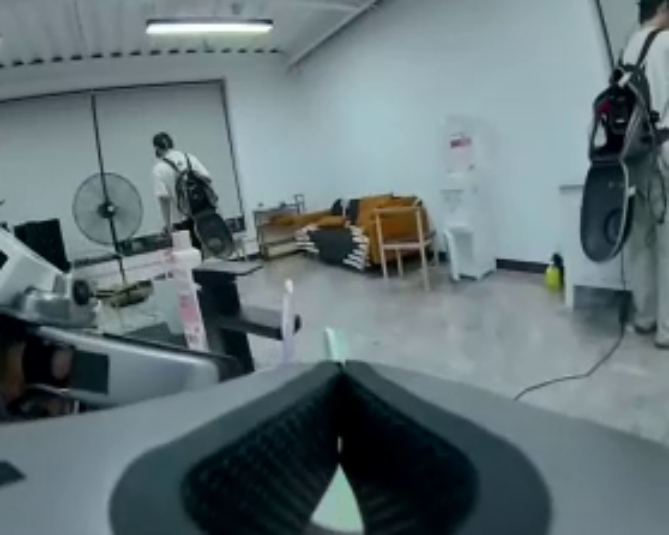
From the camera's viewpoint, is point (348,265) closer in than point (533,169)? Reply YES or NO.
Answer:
NO
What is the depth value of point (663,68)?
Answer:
1.0 m
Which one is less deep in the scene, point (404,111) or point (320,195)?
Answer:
point (404,111)
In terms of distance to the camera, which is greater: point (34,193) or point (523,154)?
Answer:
point (34,193)
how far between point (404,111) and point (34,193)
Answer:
4.5 m
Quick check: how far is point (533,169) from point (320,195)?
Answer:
3.0 m
